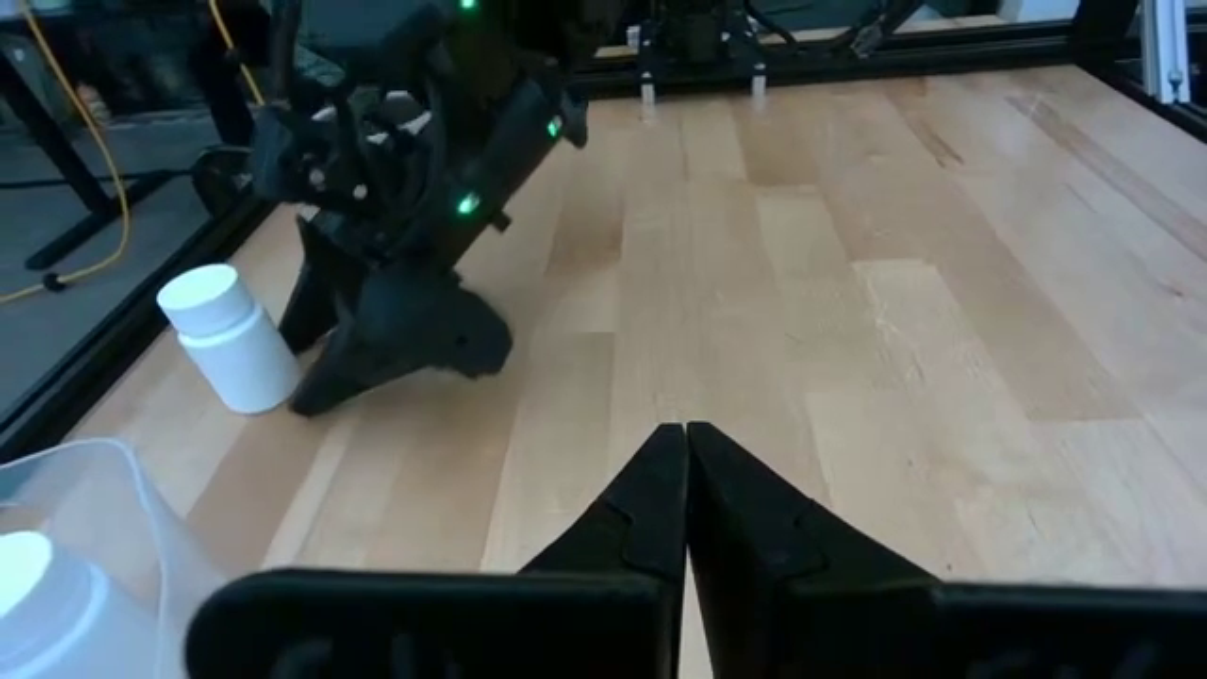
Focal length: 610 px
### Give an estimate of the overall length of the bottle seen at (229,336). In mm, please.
Approximately 77 mm

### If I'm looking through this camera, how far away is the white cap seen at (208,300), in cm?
Approximately 27.9 cm

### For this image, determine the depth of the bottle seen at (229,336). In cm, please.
Approximately 28.9 cm

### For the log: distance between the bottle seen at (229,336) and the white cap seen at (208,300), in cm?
Approximately 2.0 cm

